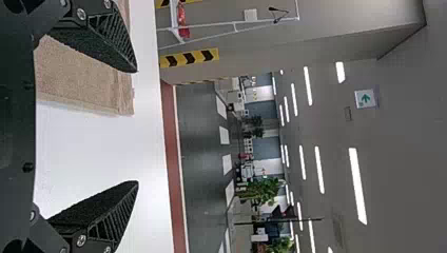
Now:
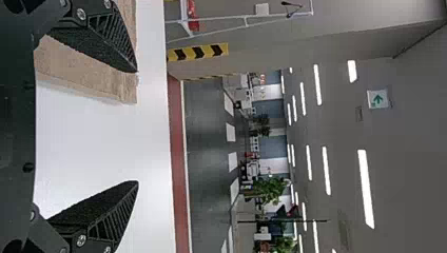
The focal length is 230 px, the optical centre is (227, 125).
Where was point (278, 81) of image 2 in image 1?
[270, 83]
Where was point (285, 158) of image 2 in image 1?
[279, 159]
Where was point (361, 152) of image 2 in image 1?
[351, 150]
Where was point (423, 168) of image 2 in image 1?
[409, 163]
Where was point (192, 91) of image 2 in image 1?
[184, 95]
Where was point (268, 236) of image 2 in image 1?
[265, 237]
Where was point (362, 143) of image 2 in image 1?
[352, 142]
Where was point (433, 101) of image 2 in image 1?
[416, 100]
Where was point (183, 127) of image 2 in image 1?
[177, 131]
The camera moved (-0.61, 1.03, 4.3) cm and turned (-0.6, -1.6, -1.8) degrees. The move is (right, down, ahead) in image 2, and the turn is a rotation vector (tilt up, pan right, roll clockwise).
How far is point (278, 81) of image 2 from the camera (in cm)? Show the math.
Same point in image 1: (270, 83)
Lens distortion: small
With the camera's turn undone = (270, 83) rotated by (0.6, 1.6, 1.8) degrees = (278, 82)
Parallax in y = 82 - 81 = 1 px, too small to triangulate
Estimated depth ≈ 1065.1 cm
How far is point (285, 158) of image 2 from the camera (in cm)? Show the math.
Same point in image 1: (279, 159)
Lens distortion: small
With the camera's turn undone = (279, 159) rotated by (0.6, 1.6, 1.8) degrees = (285, 158)
Parallax in x = 285 - 285 = 0 px, too small to triangulate
Estimated depth ≈ 1081.3 cm
